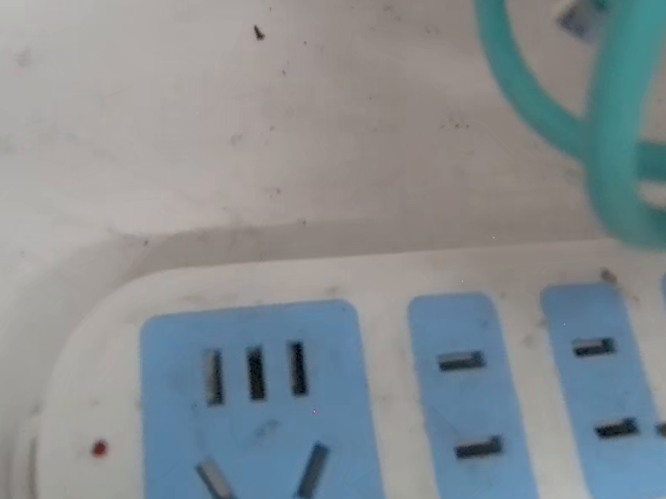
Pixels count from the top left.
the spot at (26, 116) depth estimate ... 12.0 centimetres
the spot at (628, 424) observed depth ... 8.8 centimetres
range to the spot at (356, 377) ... 8.3 centimetres
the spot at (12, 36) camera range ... 12.6 centimetres
